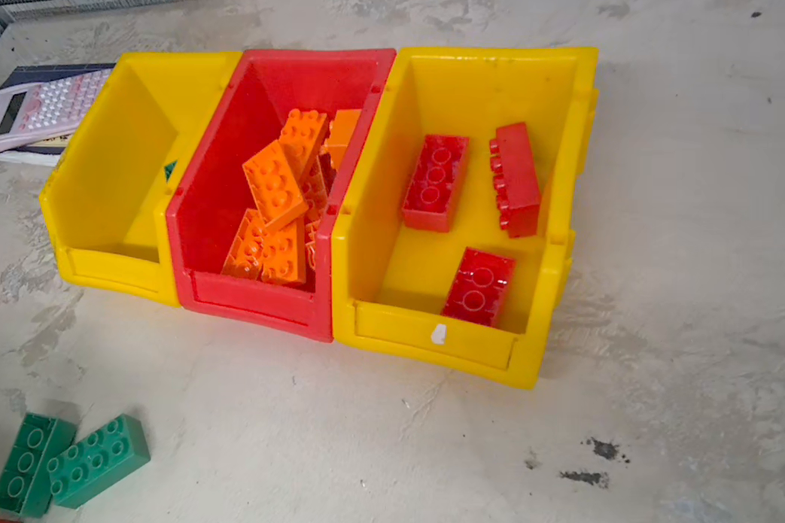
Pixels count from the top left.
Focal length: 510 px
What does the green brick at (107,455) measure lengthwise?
Somewhere around 70 mm.
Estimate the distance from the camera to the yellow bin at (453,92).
Close to 333 mm.
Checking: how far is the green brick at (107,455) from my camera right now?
It's 344 mm away.
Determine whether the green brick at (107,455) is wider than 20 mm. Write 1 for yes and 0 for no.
1
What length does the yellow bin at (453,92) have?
My estimate is 180 mm.
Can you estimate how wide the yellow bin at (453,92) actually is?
Roughly 119 mm.
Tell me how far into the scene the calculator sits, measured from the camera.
526 mm.
